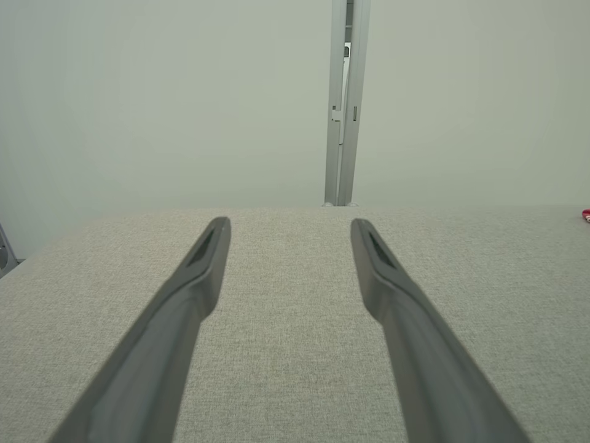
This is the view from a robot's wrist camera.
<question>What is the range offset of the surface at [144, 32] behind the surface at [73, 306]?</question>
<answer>approximately 33.9 centimeters</answer>
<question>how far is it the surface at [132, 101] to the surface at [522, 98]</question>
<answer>approximately 98.8 centimeters</answer>
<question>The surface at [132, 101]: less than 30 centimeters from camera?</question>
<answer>no</answer>
